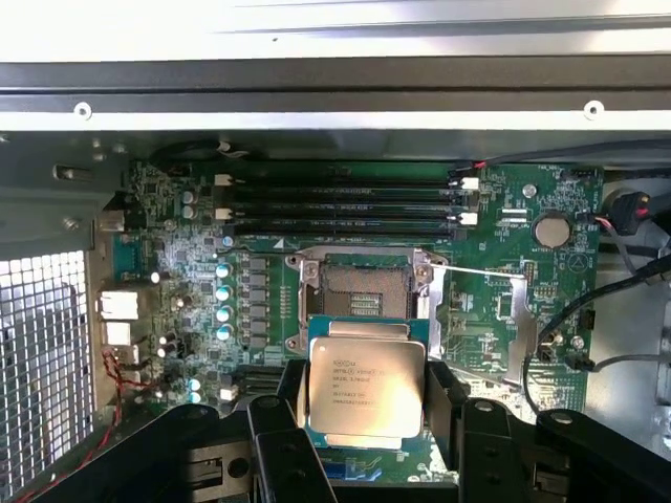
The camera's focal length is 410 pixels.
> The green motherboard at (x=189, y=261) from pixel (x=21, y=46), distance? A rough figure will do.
18 cm
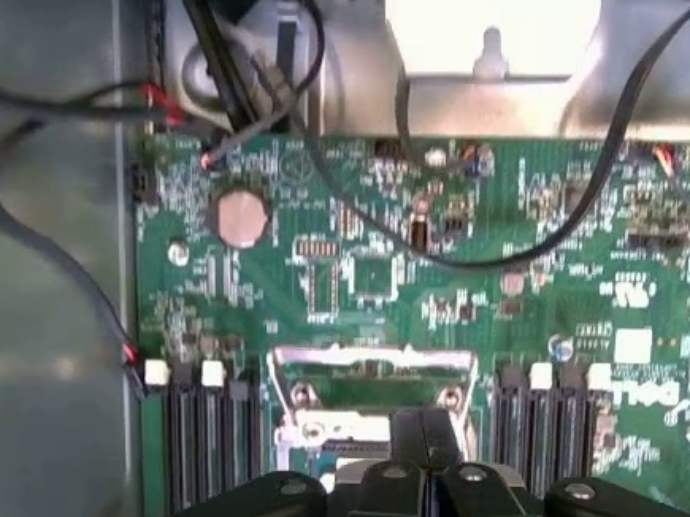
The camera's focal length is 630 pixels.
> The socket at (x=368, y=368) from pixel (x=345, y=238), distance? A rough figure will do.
5 cm
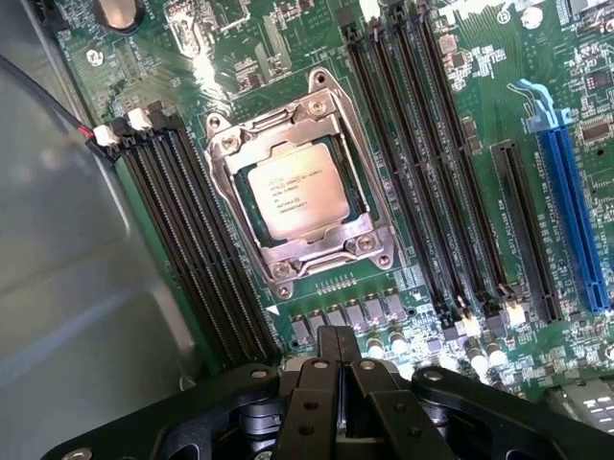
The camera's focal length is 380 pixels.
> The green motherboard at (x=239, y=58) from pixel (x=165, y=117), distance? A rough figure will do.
5 cm
